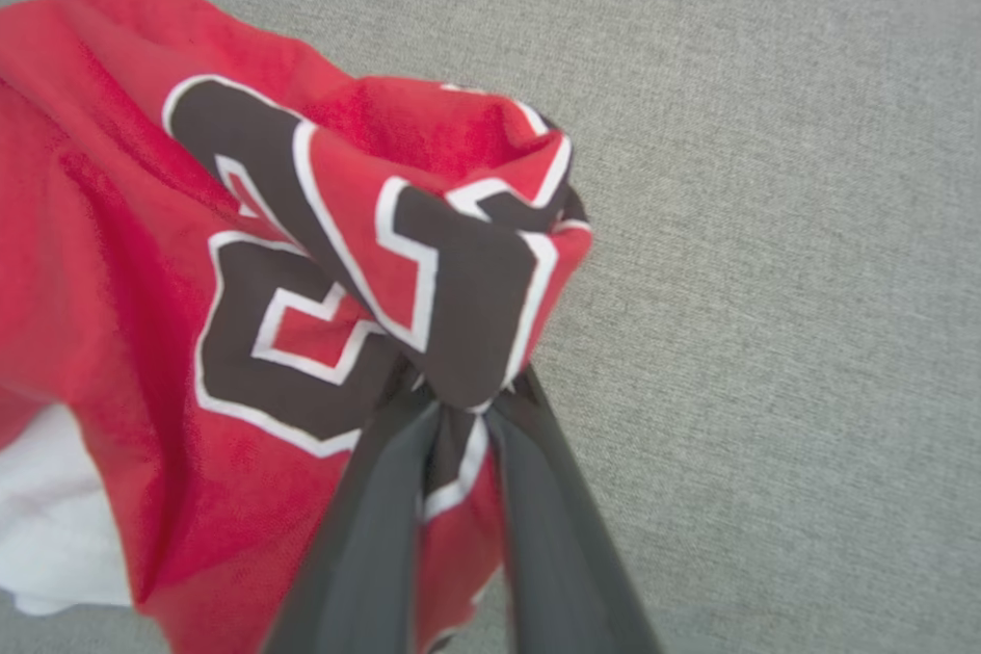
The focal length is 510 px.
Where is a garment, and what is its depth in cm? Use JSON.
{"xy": [206, 236], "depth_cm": 10.7}
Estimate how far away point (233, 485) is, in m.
0.098
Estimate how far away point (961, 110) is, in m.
0.172
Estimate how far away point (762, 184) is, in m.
0.164
